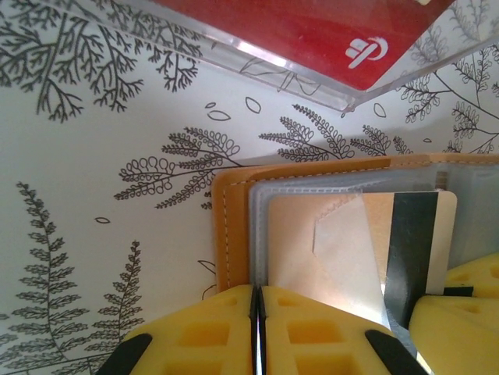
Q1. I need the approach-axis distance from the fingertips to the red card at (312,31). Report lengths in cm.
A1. approx. 1.0 centimeters

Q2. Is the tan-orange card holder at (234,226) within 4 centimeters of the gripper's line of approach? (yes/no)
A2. yes

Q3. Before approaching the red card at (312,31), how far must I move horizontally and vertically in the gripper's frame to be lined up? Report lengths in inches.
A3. right by 0.5 inches, then up by 2.9 inches

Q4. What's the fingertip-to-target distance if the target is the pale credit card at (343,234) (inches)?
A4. approx. 1.3 inches

